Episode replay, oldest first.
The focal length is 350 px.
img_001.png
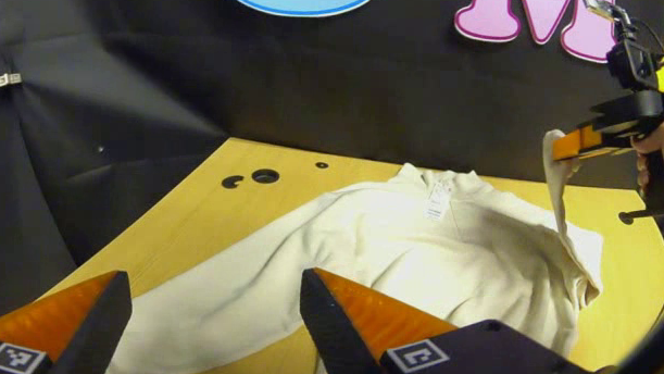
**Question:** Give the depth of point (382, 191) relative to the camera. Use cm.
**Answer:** 63.0 centimetres

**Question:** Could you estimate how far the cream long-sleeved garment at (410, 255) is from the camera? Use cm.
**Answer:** 48.9 centimetres

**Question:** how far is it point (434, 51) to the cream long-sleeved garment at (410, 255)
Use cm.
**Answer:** 36.2 centimetres

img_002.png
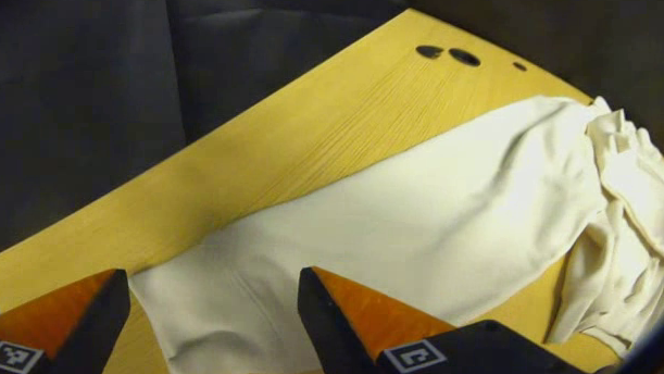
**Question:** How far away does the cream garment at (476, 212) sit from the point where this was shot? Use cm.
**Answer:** 26.7 centimetres

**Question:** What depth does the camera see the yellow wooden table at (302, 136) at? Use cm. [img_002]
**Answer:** 30.1 centimetres

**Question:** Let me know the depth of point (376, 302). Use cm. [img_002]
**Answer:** 13.0 centimetres

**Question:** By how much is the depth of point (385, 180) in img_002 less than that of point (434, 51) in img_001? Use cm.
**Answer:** 26.0 centimetres

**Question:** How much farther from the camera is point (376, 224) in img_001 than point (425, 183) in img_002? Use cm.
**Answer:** 28.0 centimetres

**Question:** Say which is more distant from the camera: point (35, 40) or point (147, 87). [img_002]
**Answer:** Point (147, 87)

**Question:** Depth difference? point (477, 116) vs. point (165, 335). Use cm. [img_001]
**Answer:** 29.1 centimetres

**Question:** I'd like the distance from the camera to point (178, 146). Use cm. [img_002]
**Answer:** 71.2 centimetres

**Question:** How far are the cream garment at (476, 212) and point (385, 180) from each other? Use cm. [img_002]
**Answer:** 8.4 centimetres

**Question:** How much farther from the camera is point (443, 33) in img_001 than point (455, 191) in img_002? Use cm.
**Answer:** 22.4 centimetres

